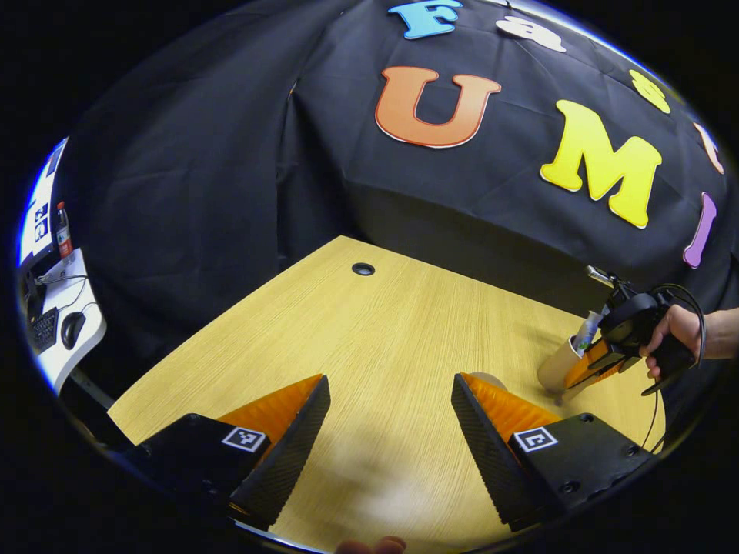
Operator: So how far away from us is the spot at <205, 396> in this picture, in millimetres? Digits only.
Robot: 228
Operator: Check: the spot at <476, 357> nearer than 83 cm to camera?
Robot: Yes.
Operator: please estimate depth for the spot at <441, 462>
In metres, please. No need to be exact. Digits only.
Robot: 0.21
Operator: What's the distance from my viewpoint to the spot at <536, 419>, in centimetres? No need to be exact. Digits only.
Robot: 7
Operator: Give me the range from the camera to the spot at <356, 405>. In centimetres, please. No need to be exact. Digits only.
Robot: 28
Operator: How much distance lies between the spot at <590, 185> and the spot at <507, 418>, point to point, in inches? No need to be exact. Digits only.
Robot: 25
